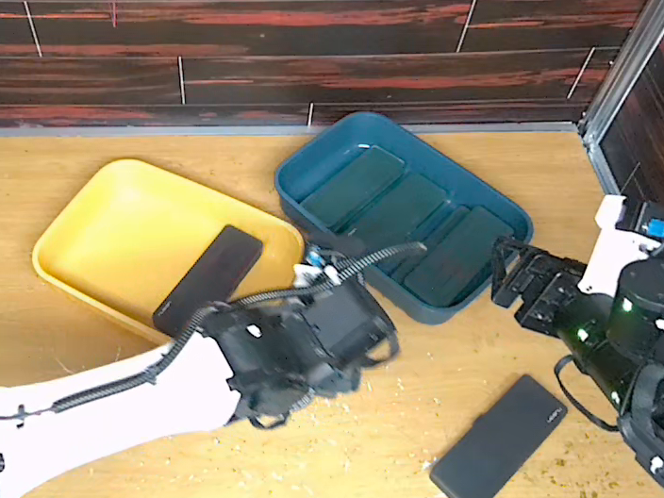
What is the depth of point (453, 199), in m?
1.11
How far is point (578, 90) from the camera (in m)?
1.19
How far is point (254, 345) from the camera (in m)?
0.54
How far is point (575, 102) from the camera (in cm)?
121.4
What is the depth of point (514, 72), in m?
1.16
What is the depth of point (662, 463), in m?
0.48
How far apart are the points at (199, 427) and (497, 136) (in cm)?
89.2
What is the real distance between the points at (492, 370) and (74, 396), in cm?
68.2
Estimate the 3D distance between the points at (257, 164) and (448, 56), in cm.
35.6
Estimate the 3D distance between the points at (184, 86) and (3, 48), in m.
0.30
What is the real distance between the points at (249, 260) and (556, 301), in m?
0.49
